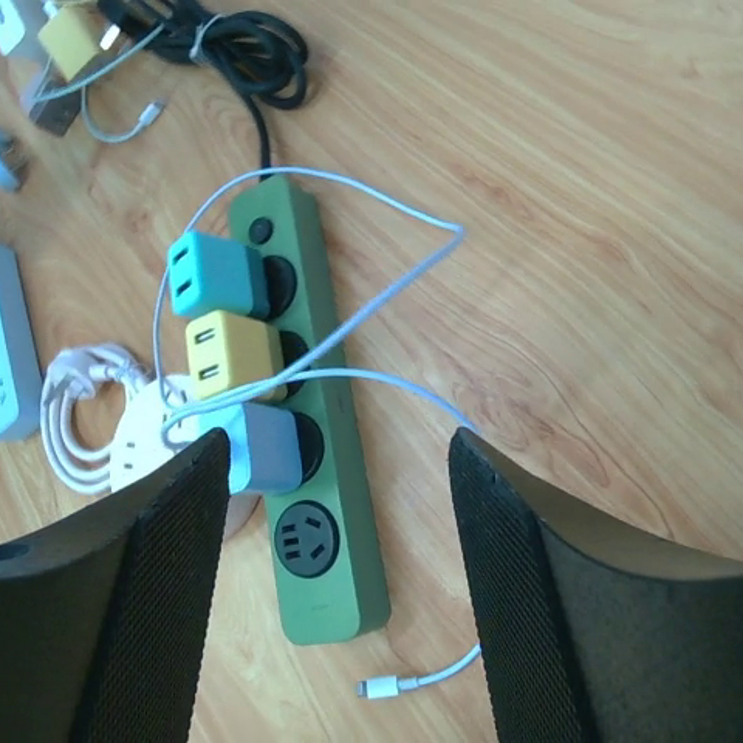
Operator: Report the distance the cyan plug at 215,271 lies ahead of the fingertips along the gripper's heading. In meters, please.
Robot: Something like 0.146 m.
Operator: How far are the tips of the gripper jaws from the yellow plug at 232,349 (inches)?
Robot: I'd put it at 5.5 in.
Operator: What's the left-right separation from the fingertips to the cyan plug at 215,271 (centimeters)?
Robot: My estimate is 6.2 cm left.
